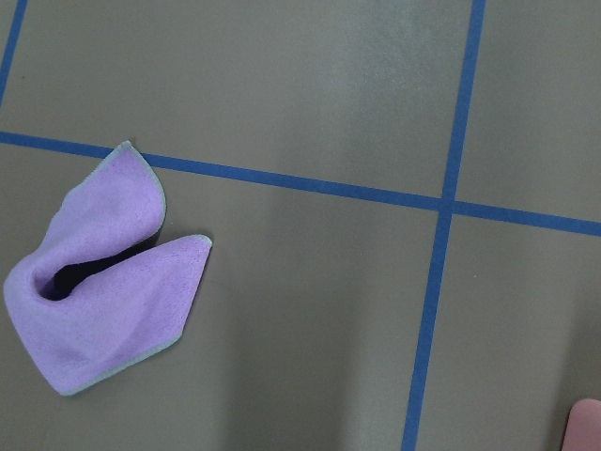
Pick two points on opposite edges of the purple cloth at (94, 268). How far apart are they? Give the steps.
Real size ≈ 14.0 cm
Endpoints: (53, 218), (160, 349)
Apparent size = sqrt((160 - 53)^2 + (349 - 218)^2) = 169 px
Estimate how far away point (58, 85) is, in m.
0.38
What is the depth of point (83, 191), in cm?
35.6
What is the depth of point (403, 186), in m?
0.33
